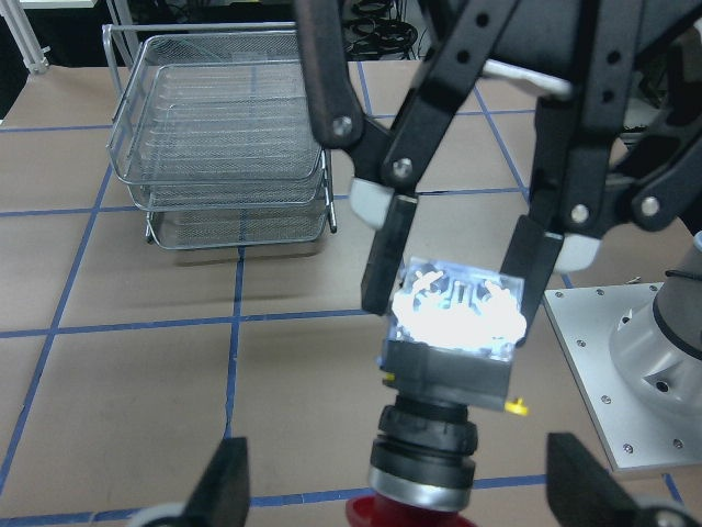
Input: How far is pixel (609,303) away from pixel (442,502) (cm)?
Output: around 59.1 centimetres
Input: how about pixel (505,200), is it farther than 100 centimetres from the camera
Answer yes or no.
Output: no
Input: How far would I have to move to get from pixel (425,209) to pixel (505,200) in a straight line (cm)?
Output: around 13.3 centimetres
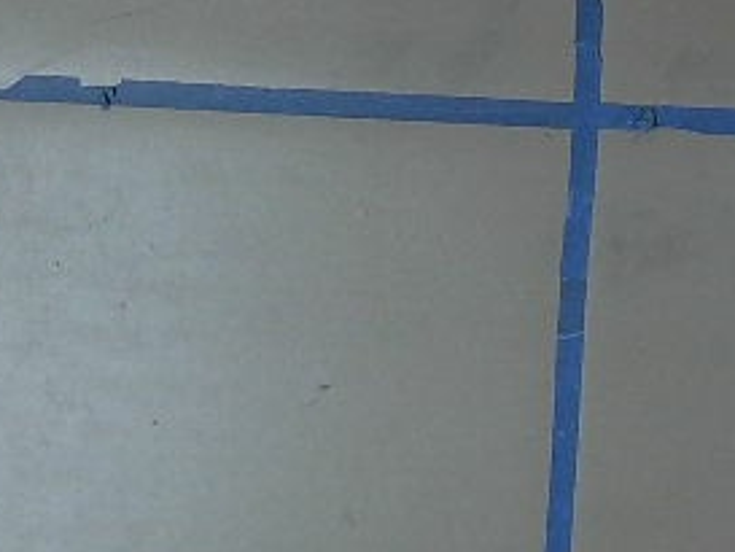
Input: How far is pixel (413,391) away from pixel (133,547) (cm)?
Output: around 12.8 centimetres
Input: how about pixel (348,531), is it farther than 120 centimetres from the camera
Answer yes or no.
Output: no
Input: How far would I have to move to get from pixel (467,391) to pixel (25,168) in a straight line (cm)?
Output: around 18.9 centimetres
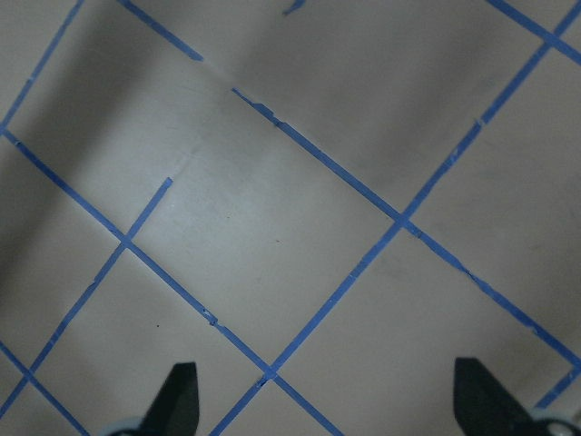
Input: How far is pixel (383,142) away from pixel (310,334) (cm)?
Output: around 23.9 centimetres
Input: how about pixel (383,142), is it farther than 24 centimetres from the camera
Answer yes or no.
Output: yes
Input: How far would I have to move to get from pixel (227,104) to pixel (146,145) in a straight line (cm)?
Output: around 11.7 centimetres
